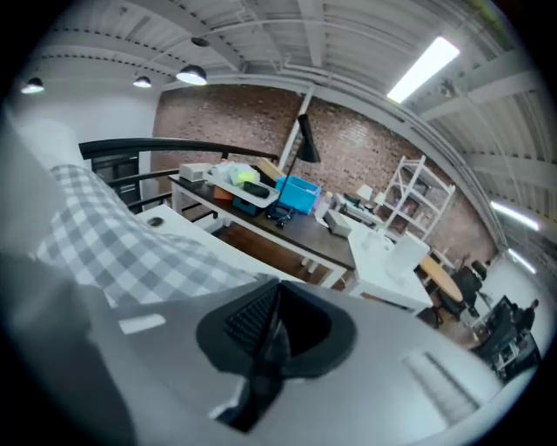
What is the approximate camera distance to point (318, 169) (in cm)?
245.4

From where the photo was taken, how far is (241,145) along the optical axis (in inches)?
108.16

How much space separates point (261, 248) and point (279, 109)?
269.5 cm

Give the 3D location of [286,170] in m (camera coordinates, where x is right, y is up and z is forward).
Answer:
(0.146, 0.975, 2.636)

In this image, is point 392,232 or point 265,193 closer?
point 265,193

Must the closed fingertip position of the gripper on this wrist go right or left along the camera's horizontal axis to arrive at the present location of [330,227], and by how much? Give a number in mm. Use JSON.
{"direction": "right", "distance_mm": 324}

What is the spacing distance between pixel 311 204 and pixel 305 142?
40.5 centimetres

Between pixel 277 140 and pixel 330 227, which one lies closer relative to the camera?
pixel 330 227

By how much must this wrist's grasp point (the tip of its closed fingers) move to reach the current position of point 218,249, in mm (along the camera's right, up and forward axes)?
(-183, -47, 270)

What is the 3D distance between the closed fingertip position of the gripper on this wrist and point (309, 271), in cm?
149.9

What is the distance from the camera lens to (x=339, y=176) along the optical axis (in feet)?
7.804

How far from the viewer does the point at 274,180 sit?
0.969 metres

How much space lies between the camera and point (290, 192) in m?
0.853

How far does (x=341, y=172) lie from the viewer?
2.346 metres

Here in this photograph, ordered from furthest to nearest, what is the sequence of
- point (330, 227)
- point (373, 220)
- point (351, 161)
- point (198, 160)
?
point (198, 160) → point (351, 161) → point (373, 220) → point (330, 227)

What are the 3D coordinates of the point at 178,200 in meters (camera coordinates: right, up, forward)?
(-0.706, 0.115, 0.784)

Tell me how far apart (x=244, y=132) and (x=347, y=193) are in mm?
2587

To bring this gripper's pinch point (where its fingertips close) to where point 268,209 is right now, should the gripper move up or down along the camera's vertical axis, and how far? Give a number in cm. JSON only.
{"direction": "up", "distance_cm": 9.5}

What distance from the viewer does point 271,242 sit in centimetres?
172.4

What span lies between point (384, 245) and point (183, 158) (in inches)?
196.66

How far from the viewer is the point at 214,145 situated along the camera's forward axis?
1011 mm

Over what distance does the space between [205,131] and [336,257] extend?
4047 mm

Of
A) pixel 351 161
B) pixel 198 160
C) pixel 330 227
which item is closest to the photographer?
pixel 330 227

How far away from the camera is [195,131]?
294.8 centimetres

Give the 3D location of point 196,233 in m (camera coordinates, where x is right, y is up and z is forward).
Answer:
(-0.280, -0.053, 0.397)

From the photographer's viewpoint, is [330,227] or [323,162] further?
[323,162]

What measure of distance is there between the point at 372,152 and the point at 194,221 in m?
3.049
